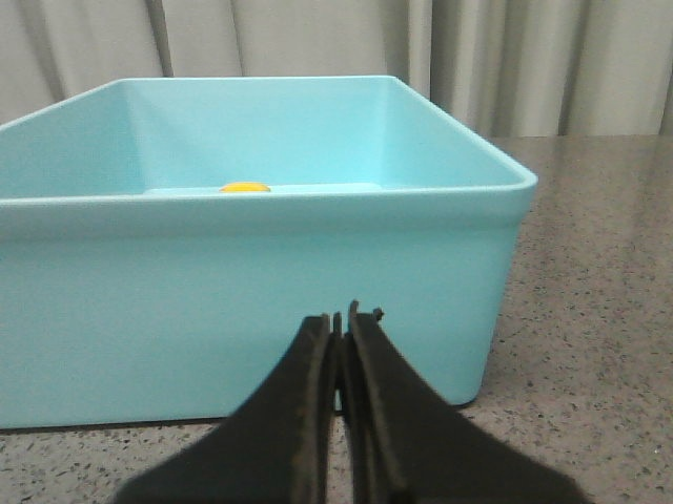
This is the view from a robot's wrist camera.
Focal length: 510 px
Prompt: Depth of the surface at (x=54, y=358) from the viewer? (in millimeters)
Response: About 195mm from the camera.

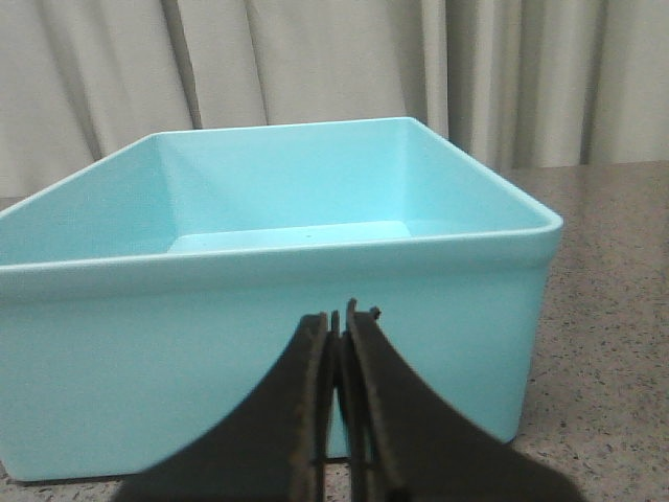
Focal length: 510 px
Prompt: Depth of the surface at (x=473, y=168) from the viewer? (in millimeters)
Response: About 281mm from the camera.

